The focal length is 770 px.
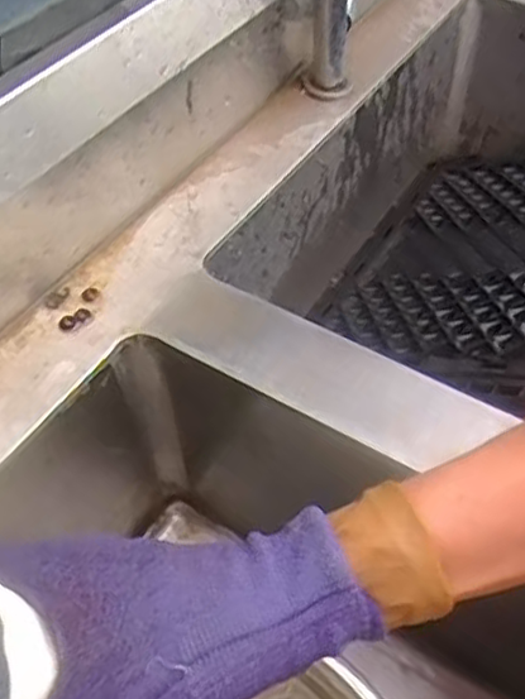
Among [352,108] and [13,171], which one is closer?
[13,171]

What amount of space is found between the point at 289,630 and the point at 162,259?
359 mm

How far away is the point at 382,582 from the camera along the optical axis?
0.837ft

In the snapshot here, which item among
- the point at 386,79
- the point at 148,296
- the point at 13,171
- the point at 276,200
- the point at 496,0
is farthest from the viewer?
the point at 496,0

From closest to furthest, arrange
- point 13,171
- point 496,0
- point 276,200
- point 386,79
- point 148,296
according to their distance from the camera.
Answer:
1. point 13,171
2. point 148,296
3. point 276,200
4. point 386,79
5. point 496,0

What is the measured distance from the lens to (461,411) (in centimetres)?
47.1

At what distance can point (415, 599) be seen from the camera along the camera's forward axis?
25.8 centimetres

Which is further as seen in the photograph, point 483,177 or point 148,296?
point 483,177

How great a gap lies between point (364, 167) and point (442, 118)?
0.199 m

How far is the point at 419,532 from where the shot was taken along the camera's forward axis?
259 millimetres

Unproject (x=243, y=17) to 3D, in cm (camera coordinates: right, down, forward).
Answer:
(-1.4, -25.7, 58.8)

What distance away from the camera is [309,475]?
0.542 m

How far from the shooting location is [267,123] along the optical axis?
2.144ft

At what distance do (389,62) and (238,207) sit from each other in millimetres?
243

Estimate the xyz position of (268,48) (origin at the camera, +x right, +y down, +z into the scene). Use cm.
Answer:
(0.6, -25.6, 64.6)

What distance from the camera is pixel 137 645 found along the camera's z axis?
0.237 metres

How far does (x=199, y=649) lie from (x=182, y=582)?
0.071 ft

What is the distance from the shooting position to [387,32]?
0.737 metres

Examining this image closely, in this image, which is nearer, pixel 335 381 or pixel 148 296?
pixel 335 381

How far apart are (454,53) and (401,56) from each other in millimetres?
126

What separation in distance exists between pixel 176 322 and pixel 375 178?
368 mm

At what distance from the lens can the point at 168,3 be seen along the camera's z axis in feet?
1.760

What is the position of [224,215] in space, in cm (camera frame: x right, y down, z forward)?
(-2.8, -10.3, 58.7)
